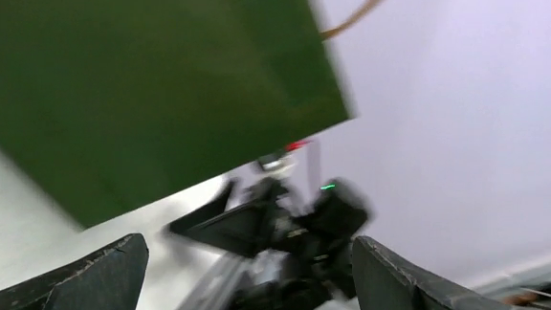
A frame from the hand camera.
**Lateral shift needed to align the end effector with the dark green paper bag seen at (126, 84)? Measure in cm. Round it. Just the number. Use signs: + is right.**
-9

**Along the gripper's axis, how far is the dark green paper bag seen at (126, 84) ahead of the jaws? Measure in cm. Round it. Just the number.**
16

